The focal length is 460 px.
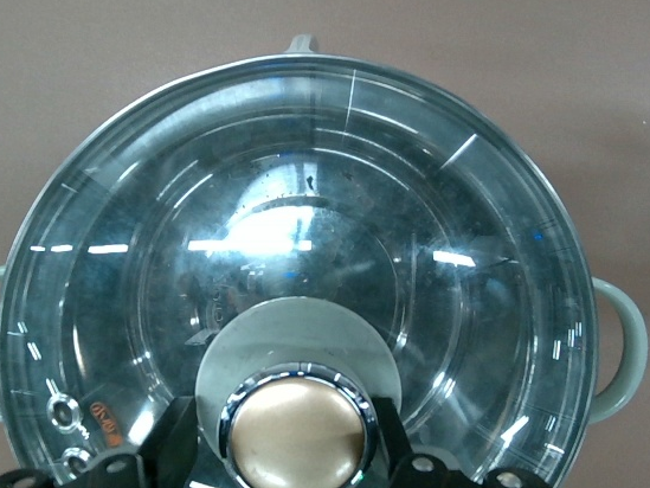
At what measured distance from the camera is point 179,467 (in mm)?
136

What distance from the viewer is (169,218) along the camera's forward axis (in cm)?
19.6

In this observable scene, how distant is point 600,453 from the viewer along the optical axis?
343 mm

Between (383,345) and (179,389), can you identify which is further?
(179,389)

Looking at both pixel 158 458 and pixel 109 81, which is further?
pixel 109 81

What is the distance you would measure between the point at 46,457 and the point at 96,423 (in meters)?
0.03

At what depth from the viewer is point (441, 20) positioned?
0.999 feet

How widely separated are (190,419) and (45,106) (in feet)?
0.83

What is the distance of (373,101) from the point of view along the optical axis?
0.18 metres

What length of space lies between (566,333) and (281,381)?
0.12 m

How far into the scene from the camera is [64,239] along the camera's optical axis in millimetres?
179

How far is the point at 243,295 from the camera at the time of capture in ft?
0.66

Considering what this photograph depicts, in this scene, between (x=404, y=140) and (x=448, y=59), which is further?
(x=448, y=59)

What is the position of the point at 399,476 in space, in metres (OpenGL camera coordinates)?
(0.017, -0.055, -0.108)

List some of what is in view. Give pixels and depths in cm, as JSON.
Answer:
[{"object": "tan knob", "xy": [291, 435], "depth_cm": 13.1}]

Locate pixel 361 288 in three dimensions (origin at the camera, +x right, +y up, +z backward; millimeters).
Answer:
(17, -20, -209)

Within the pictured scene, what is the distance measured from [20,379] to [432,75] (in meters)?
0.29

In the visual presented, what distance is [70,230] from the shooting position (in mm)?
178
